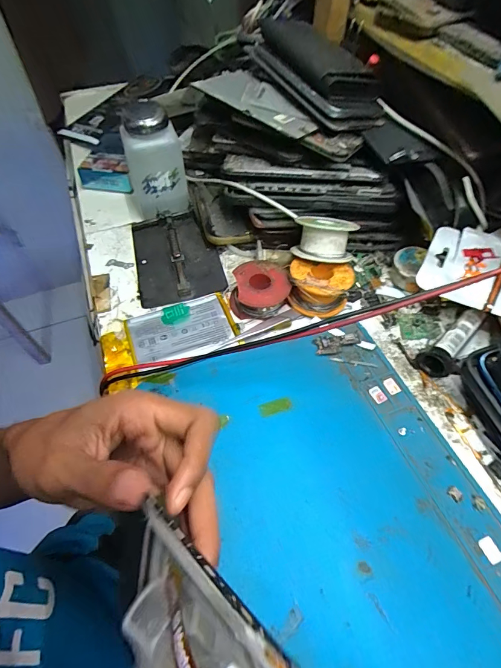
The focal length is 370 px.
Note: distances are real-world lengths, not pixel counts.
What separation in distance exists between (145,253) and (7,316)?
4.489 ft

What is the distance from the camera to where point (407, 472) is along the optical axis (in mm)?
246

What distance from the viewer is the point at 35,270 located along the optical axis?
1.565 m

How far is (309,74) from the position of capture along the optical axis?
12.97 inches

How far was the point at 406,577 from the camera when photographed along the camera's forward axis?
0.697ft

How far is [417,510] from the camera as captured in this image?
0.233 m

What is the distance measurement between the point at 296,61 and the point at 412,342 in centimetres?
27.3

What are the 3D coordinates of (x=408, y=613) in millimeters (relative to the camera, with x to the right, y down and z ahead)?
(86, 153, 203)

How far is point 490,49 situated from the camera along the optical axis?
0.267 m

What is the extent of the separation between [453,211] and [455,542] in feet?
0.842

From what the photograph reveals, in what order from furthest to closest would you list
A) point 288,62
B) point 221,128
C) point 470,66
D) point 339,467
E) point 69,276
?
point 69,276 > point 221,128 > point 288,62 > point 470,66 > point 339,467

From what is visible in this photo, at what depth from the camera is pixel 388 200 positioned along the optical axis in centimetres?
34.1

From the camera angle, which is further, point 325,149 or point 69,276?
point 69,276

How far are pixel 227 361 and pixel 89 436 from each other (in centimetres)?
13.1

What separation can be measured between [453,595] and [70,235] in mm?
1558

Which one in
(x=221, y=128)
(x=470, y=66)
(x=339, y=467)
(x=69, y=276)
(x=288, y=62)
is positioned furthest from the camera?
(x=69, y=276)

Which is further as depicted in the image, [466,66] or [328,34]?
[328,34]

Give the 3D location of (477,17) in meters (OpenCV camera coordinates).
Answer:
(0.177, -0.246, 0.289)

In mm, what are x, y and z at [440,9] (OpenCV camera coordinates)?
(155, -264, 303)

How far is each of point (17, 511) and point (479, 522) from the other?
487mm

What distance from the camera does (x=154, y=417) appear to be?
182mm

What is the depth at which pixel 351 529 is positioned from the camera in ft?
0.744
